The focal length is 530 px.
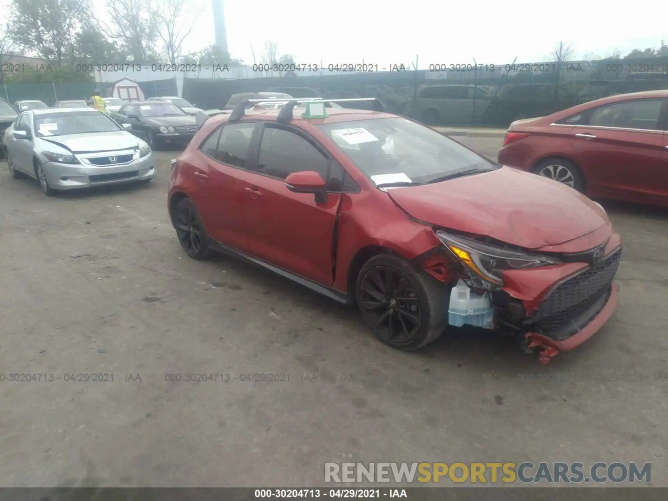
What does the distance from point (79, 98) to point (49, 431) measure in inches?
1537

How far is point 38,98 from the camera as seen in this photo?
3591cm

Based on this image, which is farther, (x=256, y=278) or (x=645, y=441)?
(x=256, y=278)

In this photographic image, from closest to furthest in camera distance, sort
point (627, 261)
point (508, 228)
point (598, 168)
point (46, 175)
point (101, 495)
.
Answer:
point (101, 495) → point (508, 228) → point (627, 261) → point (598, 168) → point (46, 175)

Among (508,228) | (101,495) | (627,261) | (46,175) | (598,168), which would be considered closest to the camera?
(101,495)

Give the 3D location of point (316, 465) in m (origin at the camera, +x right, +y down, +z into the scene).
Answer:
(-0.09, 1.11, 2.73)

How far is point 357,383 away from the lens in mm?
3400

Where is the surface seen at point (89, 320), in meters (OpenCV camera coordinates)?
(-2.05, 0.59, 4.43)

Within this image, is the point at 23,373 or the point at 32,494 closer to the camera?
the point at 32,494

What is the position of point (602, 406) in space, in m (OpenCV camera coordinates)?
(1.56, 0.91, 3.07)

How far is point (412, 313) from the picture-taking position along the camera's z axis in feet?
11.6

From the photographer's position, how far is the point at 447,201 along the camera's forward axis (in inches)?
139

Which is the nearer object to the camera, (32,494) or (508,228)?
(32,494)

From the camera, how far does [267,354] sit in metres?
3.79

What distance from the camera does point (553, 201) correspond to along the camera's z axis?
12.0 feet

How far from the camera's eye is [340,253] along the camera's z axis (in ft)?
12.7

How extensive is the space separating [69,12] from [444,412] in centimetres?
5842

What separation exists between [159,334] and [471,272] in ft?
8.06

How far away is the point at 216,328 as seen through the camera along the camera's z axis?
166 inches

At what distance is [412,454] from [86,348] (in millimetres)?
2600

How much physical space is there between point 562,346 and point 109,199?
7.91m

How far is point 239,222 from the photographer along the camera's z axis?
4809 mm

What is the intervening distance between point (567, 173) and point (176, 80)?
3123 centimetres
